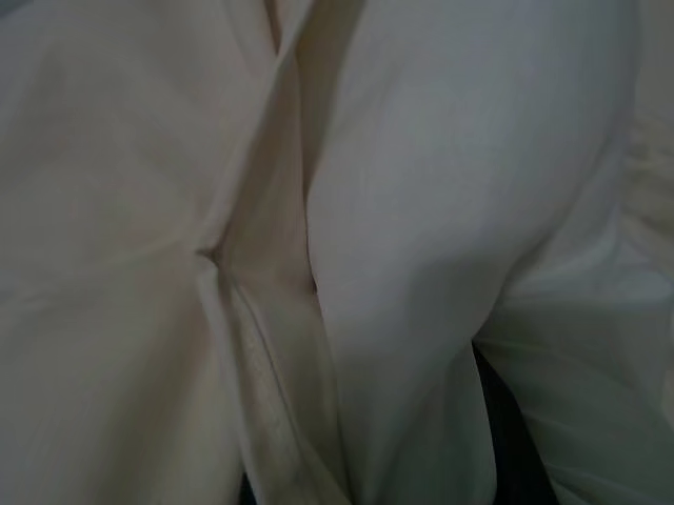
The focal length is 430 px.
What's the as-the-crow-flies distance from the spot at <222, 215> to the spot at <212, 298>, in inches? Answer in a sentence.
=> Taking depth into account, the spot at <222, 215> and the spot at <212, 298> are 0.6 in apart.
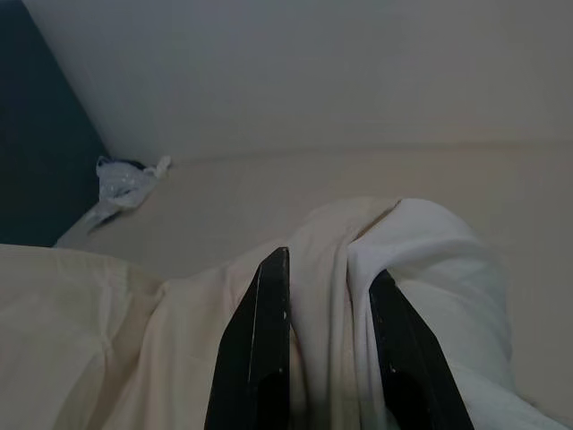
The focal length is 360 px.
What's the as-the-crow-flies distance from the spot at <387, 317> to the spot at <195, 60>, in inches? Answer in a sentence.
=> Taking depth into account, the spot at <387, 317> and the spot at <195, 60> are 36.4 in apart.
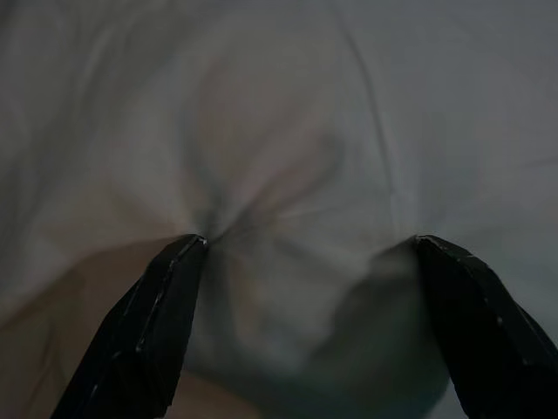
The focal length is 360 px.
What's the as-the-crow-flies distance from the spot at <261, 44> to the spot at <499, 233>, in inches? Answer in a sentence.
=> Taking depth into account, the spot at <261, 44> and the spot at <499, 233> are 4.0 in apart.
